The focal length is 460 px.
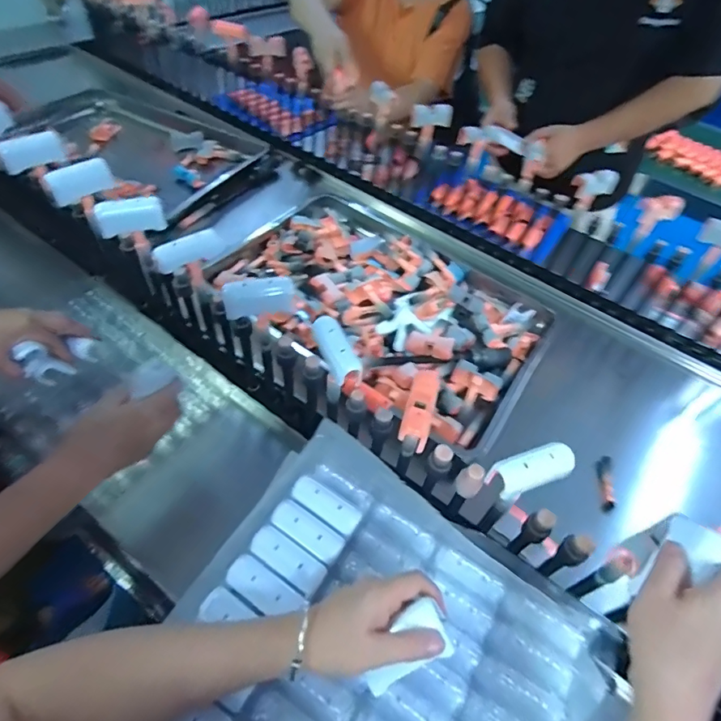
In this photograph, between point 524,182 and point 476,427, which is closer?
point 476,427

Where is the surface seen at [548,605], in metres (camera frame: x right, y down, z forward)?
(0.186, 0.240, 0.470)

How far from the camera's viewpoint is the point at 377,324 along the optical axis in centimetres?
81.4

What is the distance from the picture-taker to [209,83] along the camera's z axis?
1187 mm

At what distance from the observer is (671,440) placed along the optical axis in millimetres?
959

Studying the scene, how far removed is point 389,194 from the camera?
3.580 feet

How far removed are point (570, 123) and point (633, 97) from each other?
0.130 meters

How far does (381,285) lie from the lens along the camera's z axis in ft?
2.867

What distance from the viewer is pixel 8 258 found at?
1158 millimetres

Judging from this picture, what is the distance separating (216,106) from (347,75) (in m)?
0.460

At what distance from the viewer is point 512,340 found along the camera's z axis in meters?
0.835

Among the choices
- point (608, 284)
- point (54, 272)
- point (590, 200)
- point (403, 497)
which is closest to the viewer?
point (403, 497)

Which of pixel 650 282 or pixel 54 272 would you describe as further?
pixel 54 272

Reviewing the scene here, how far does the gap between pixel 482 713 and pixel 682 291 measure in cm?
77.7

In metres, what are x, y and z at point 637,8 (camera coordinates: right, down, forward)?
(0.543, -0.689, 0.818)

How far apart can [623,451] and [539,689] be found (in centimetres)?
68.1

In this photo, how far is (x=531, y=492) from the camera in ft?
3.343

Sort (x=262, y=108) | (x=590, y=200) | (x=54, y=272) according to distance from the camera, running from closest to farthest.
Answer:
(x=590, y=200) → (x=262, y=108) → (x=54, y=272)

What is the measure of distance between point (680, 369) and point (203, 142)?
3.937ft

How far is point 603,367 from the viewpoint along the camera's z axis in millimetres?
994

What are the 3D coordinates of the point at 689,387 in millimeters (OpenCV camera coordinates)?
(666, 53, 908)

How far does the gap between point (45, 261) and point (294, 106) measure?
79.1 cm

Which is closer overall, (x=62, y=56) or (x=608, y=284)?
(x=608, y=284)
